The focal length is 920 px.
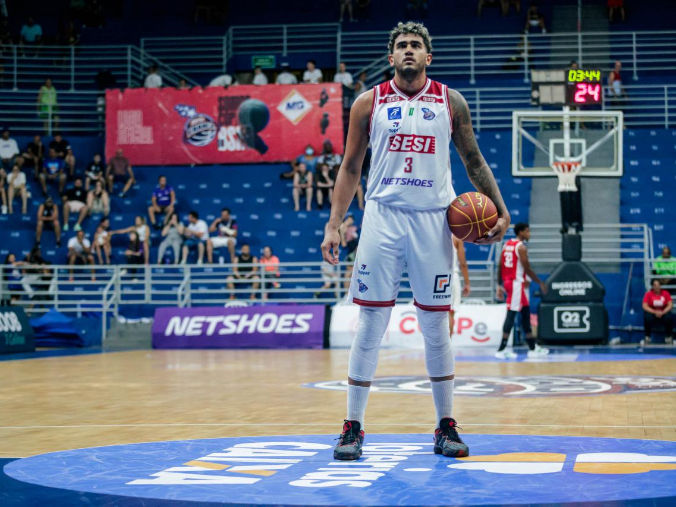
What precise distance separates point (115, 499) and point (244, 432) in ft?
7.56

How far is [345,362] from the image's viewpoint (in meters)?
14.1

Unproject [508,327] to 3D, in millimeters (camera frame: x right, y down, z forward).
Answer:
(2749, 1192, 14842)

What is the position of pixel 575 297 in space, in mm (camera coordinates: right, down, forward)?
(4578, 847, 17661)

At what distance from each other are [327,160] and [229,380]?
13407 millimetres

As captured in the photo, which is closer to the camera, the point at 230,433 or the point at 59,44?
the point at 230,433

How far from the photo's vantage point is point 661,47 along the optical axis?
2768 centimetres

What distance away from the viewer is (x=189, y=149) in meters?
26.2

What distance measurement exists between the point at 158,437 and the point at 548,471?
270cm

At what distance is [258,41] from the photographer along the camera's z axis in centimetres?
2943

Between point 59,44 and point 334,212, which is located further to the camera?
point 59,44

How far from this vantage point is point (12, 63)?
2941 centimetres

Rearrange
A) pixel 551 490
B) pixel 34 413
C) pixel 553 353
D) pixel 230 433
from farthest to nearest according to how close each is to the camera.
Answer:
pixel 553 353, pixel 34 413, pixel 230 433, pixel 551 490

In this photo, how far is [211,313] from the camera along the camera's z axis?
65.6ft

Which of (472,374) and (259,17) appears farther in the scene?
(259,17)

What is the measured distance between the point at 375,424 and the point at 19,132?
24.3 meters

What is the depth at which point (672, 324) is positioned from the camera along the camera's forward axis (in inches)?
731

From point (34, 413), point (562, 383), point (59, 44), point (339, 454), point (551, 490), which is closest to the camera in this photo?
point (551, 490)

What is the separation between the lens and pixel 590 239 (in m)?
22.4

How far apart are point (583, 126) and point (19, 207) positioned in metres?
15.1

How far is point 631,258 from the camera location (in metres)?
21.5

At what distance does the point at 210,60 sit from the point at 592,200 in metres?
13.1

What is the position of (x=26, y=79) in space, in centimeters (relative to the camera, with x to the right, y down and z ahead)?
(-989, -553, 2928)
